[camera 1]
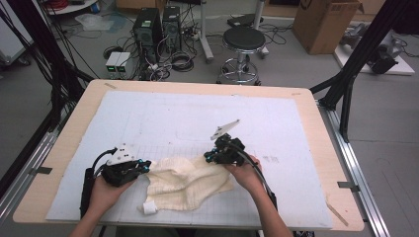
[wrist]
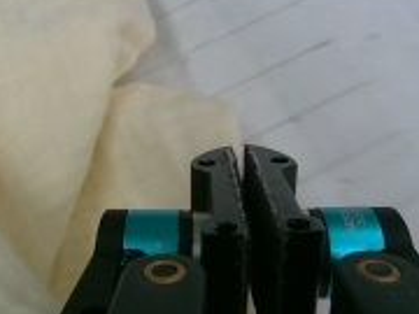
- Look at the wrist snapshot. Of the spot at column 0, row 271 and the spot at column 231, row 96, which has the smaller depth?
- The spot at column 0, row 271
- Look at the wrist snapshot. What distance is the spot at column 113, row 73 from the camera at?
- 0.149 m
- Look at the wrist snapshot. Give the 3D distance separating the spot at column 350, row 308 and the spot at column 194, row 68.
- 0.120 m
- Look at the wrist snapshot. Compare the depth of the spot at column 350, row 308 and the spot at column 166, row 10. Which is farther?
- The spot at column 166, row 10
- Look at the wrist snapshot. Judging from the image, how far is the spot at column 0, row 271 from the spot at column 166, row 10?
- 0.113 m
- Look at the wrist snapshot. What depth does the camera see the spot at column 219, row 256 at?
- 0.079 m
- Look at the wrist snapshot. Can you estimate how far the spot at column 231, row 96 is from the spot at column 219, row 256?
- 0.094 m
